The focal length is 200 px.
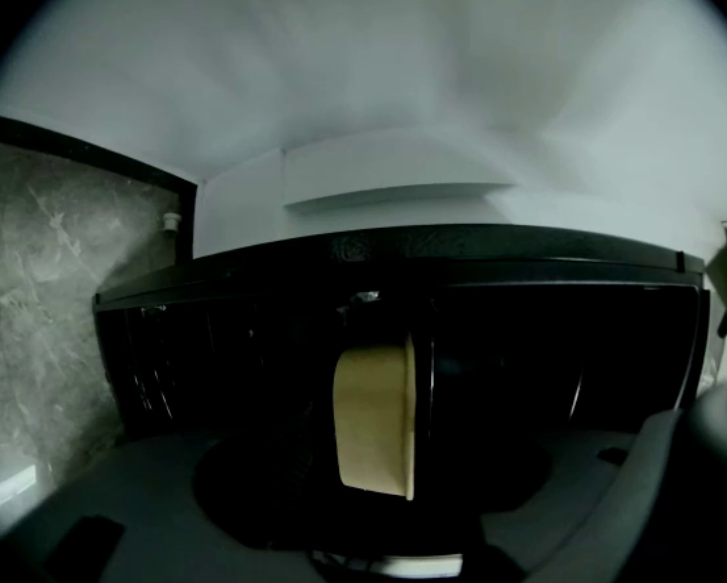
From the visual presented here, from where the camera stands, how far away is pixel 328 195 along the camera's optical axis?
0.404 m

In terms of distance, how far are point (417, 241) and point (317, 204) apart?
1.323 feet

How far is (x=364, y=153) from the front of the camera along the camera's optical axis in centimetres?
38.5

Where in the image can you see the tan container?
(375, 415)

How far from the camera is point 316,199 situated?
41.3cm

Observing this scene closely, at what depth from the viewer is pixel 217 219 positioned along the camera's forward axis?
1.483ft

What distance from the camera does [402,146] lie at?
1.217 ft

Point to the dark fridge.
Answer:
(571, 348)

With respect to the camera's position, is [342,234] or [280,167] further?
[280,167]

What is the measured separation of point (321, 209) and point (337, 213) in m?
0.039

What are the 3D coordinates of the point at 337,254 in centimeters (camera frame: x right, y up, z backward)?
(-1.3, 1.8, -9.6)

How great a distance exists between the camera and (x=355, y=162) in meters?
0.389

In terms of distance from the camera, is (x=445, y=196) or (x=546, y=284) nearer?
(x=546, y=284)

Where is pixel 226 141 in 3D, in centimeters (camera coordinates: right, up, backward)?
(-31.3, 34.3, -34.6)

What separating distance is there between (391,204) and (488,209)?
23.6 cm

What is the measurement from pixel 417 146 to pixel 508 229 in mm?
397

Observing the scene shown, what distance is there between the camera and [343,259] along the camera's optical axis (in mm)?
94

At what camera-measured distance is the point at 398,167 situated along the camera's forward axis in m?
0.375

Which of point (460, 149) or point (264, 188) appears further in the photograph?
point (264, 188)
